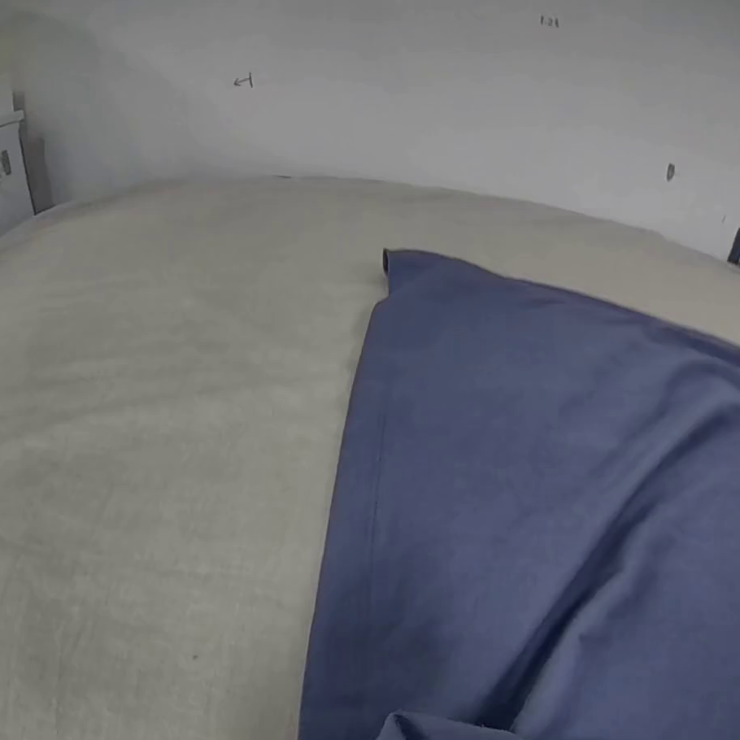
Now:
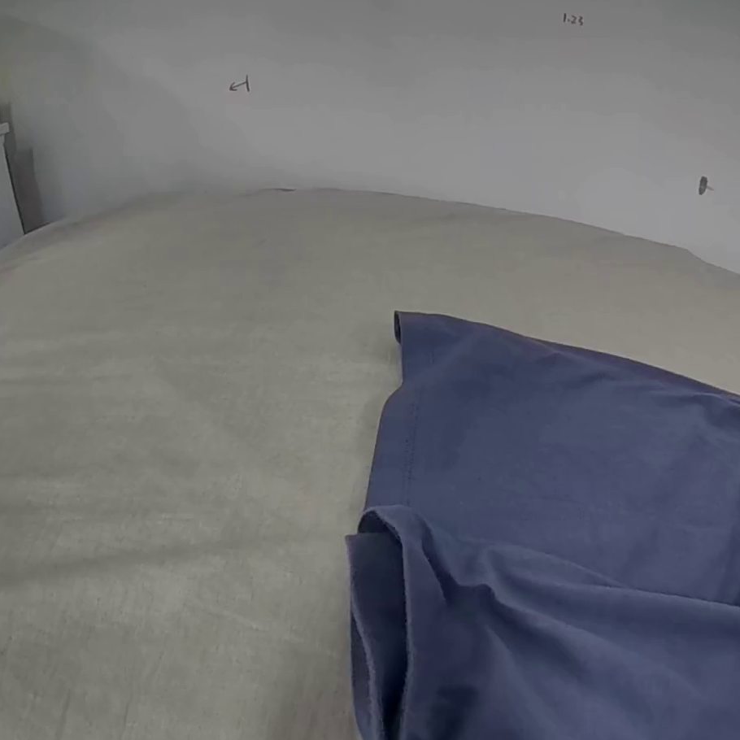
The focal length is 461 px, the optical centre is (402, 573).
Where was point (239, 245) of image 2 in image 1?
[246, 214]
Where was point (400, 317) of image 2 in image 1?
[388, 253]
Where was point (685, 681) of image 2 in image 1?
[616, 476]
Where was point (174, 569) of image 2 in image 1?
[206, 400]
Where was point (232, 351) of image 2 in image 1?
[248, 279]
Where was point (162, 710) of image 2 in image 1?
[190, 480]
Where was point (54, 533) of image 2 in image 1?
[102, 388]
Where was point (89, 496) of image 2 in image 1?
[133, 365]
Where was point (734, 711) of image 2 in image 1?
[665, 505]
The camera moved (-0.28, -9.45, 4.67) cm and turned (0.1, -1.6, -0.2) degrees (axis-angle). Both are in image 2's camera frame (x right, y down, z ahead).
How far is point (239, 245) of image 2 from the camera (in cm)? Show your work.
Match in image 1: (246, 214)
Lens distortion: too large to triangulate
Depth ≈ 42.1 cm
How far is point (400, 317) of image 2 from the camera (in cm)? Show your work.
Match in image 1: (388, 253)
Lens distortion: too large to triangulate
Depth ≈ 26.5 cm
